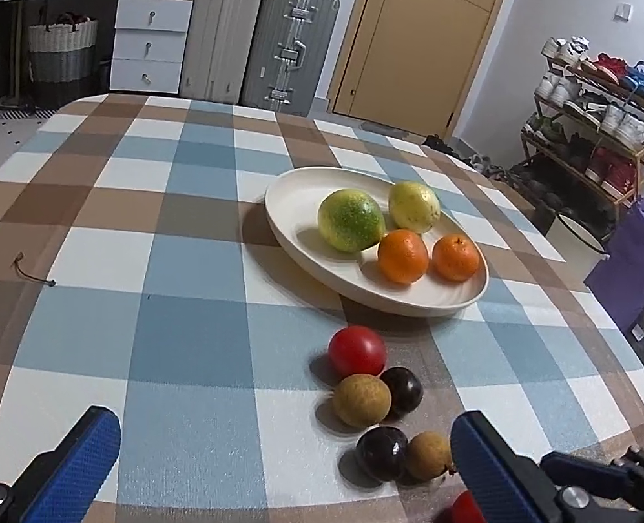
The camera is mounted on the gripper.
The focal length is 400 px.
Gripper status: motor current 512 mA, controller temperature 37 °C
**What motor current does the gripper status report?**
512 mA

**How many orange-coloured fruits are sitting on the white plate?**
Two

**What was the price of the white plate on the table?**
Can't tell from the photo

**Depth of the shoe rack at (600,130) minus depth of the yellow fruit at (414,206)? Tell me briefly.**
Estimated 36 inches.

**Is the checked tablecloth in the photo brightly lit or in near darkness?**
Brightly lit

